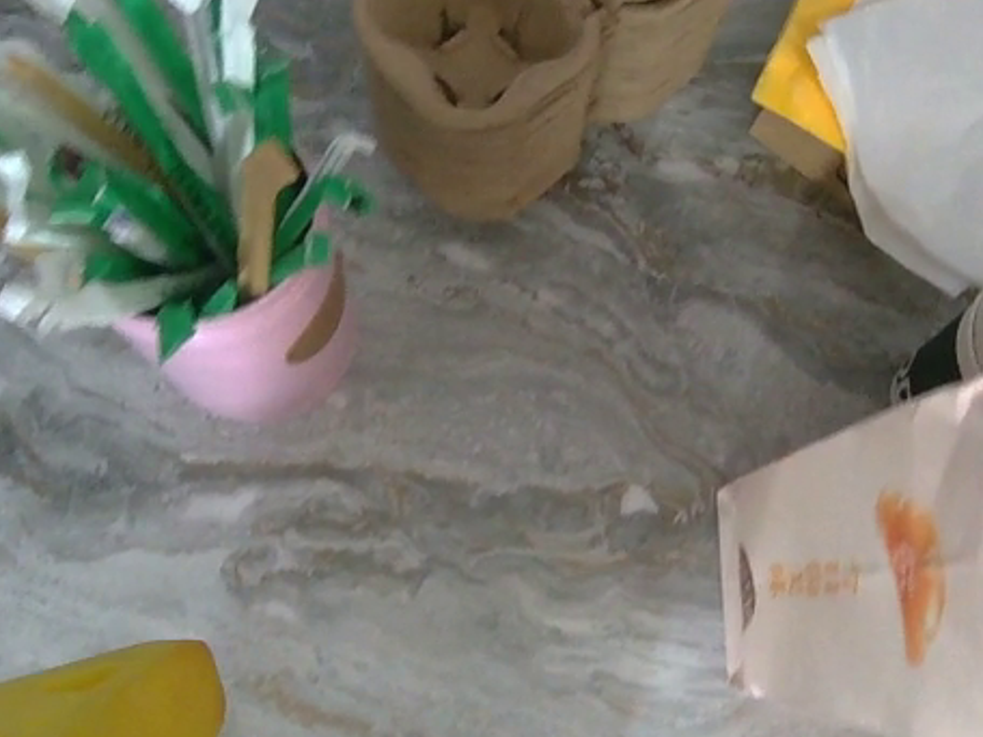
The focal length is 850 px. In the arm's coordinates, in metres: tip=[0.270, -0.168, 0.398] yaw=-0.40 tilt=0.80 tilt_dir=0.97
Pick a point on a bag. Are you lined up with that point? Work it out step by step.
Bag: at (919, 582)
Going straight down, the gripper lands at: (477, 667)
Gap right in the picture: about 0.133 m
Gap up in the picture: about 0.027 m
Picture right, in the arm's axes = (cos(yaw), sin(yaw)) = (cos(-0.40), sin(-0.40)) = (0.921, -0.389)
Picture up, in the arm's axes = (-sin(yaw), cos(yaw)) = (0.389, 0.921)
Move = gap right * picture right + gap up * picture up = 0.133 * (0.921, -0.389) + 0.027 * (0.389, 0.921) = (0.133, -0.027) m
Goal = tip + move = (0.270, -0.168) + (0.133, -0.027) = (0.403, -0.195) m
Length of the move = sqrt(0.133^2 + (-0.027)^2) = 0.136 m
Lined up (within 0.02 m)? 0.136 >= 0.02, so no
